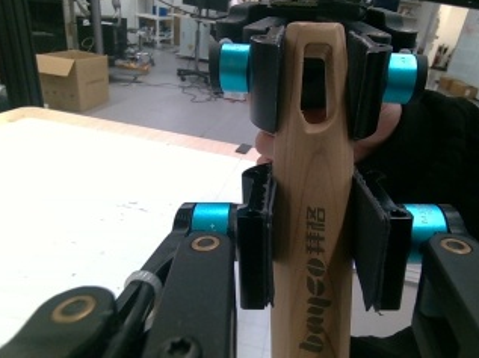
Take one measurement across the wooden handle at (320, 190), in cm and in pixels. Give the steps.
Actual size ≈ 1.8 cm
Endpoints: (276, 190), (349, 190)
Size in the image = 349 - 276 = 73 px
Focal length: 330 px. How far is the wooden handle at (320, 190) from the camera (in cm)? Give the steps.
Depth = focal length * actual size / size in the image = 330 * 1.8 / 73 = 8.1 cm
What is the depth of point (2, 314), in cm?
23.8
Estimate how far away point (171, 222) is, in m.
0.366
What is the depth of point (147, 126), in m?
2.286
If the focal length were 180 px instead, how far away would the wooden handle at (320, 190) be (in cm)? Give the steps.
Depth = focal length * actual size / size in the image = 180 * 1.8 / 73 = 4.4 cm
